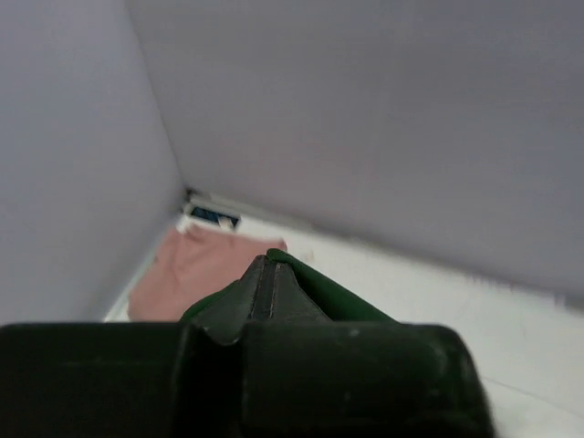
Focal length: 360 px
depth at point <361, 206>: 25.3 in
salmon-pink tee in view: YES
greater camera distance (point <125, 57>, point <26, 161>): point <125, 57>
camera-to-green cloth @ <319, 295> distance: 5.3 in
